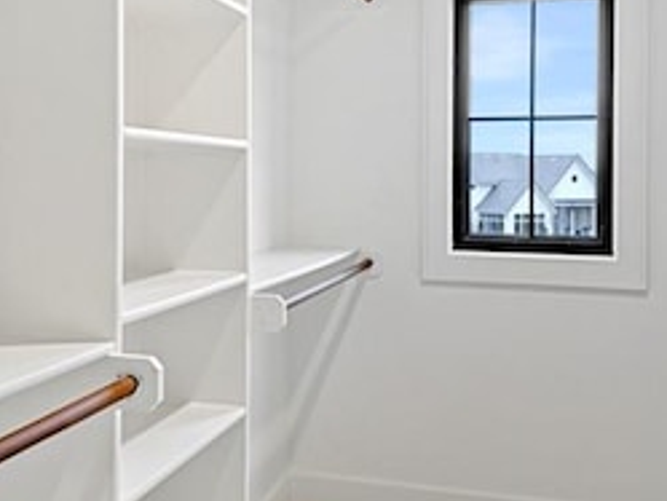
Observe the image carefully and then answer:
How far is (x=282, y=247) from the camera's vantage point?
291 cm

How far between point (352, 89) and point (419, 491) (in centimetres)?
144

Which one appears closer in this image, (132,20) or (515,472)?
(132,20)

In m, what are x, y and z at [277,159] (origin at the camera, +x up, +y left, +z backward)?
(0.33, 0.20, -2.80)

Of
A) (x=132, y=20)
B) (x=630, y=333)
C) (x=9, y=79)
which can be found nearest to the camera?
(x=9, y=79)

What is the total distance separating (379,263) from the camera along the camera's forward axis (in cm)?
287

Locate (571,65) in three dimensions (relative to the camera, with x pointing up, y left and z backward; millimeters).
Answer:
(652, -834, -2715)

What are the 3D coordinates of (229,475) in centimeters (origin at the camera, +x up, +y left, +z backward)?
(-49, 23, -183)

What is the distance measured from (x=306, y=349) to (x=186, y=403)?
1.08m

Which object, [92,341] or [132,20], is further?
[132,20]

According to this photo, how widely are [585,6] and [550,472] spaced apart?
1.60m

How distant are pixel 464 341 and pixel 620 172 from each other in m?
0.78

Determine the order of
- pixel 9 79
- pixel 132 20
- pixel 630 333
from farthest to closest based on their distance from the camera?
1. pixel 630 333
2. pixel 132 20
3. pixel 9 79

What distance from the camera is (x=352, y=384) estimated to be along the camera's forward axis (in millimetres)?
2936

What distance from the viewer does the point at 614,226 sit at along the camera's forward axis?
8.73 ft

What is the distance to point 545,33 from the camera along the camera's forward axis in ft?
8.95

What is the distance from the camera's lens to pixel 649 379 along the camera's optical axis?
2.66m

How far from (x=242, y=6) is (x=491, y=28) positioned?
52.6 inches

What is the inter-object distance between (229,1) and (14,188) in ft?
2.00

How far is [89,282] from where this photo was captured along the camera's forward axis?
51.4 inches

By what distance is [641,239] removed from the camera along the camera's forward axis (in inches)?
103

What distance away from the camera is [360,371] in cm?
292

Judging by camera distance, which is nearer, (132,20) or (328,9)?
(132,20)
